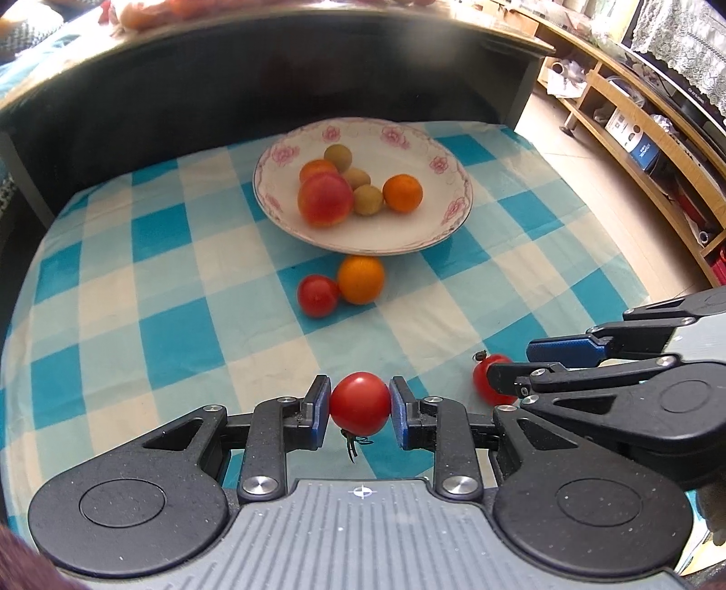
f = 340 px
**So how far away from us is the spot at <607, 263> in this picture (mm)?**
280 millimetres

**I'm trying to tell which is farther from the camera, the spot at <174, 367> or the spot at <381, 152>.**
the spot at <381, 152>

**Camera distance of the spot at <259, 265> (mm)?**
246 millimetres

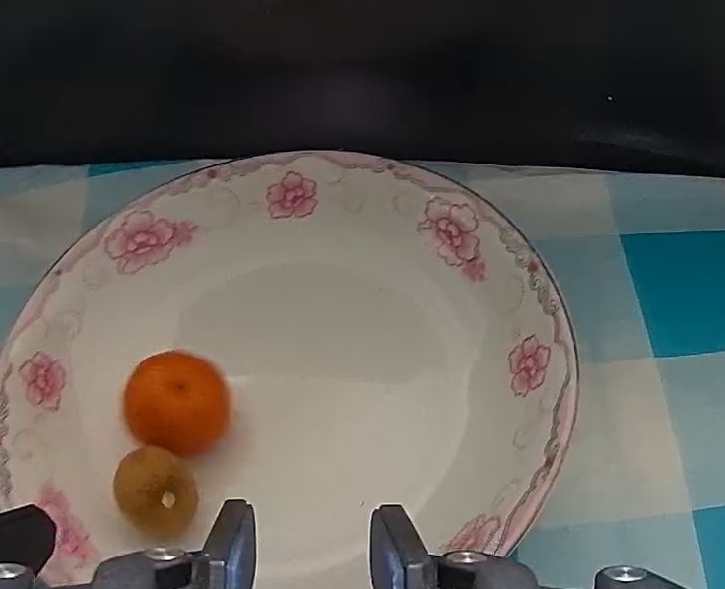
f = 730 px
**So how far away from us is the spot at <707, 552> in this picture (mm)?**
191 millimetres

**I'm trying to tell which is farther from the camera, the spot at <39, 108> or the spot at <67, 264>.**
the spot at <39, 108>

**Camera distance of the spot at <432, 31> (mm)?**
250 millimetres

